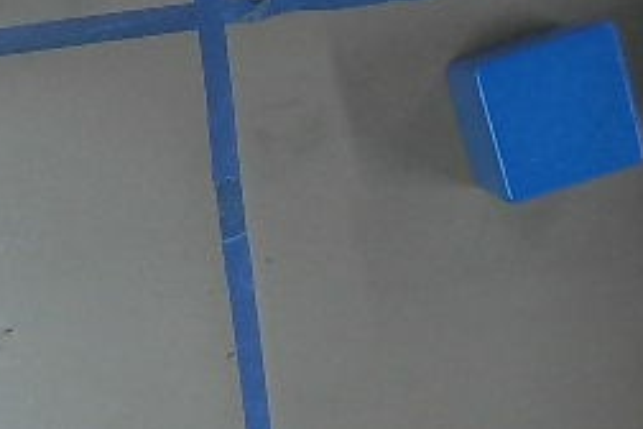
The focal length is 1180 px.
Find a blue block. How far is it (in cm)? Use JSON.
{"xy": [547, 105], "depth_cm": 39.8}
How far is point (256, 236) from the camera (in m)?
0.46
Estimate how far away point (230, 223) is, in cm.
45.7
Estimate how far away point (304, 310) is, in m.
0.47
